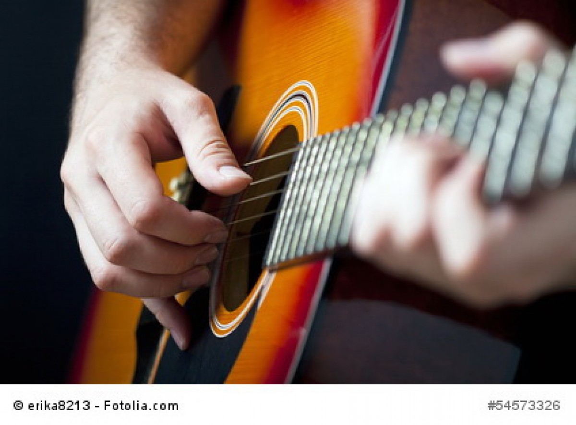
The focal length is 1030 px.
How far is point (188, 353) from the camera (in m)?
0.529
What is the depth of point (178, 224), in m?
0.477
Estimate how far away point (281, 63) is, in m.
0.553
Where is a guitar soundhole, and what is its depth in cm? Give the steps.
Pixel: (259, 225)
Edges: (226, 309), (288, 126)
Span in the image = √((288 − 226)² + (309 − 126)²) = 193 px
Real span ≈ 9.3 cm
Distance from the camera = focal length × real span ÷ span in the image = 1030 × 9.3 ÷ 193 = 49.6 cm
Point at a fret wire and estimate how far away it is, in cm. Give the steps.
Pixel: (534, 127)
Edges: (515, 196), (554, 52)
Span in the image = √((554 − 515)² + (196 − 52)²) = 149 px
Real span ≈ 4.7 cm
Distance from the camera = focal length × real span ÷ span in the image = 1030 × 4.7 ÷ 149 = 32.5 cm
